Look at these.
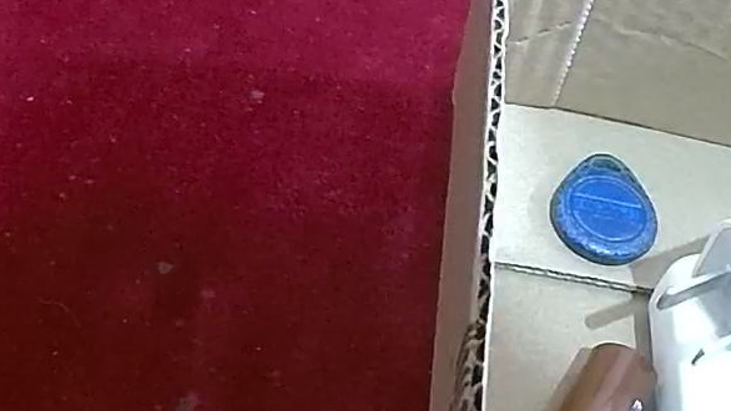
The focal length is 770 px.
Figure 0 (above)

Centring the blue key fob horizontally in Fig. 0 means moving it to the left.
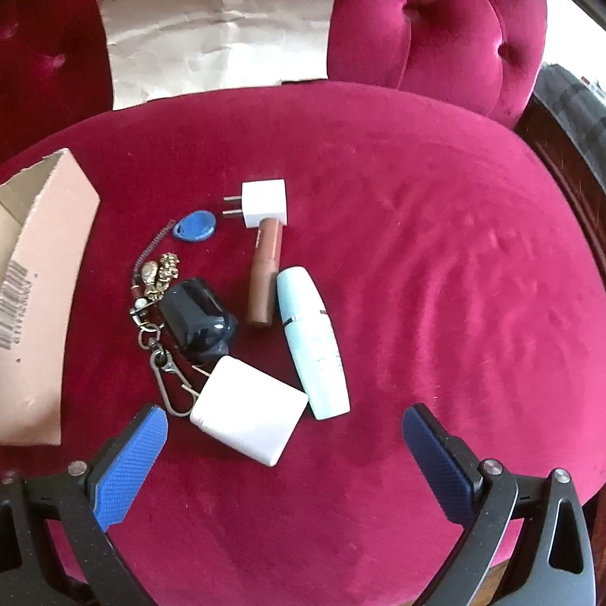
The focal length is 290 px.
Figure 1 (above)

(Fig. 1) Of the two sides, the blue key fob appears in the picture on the left.
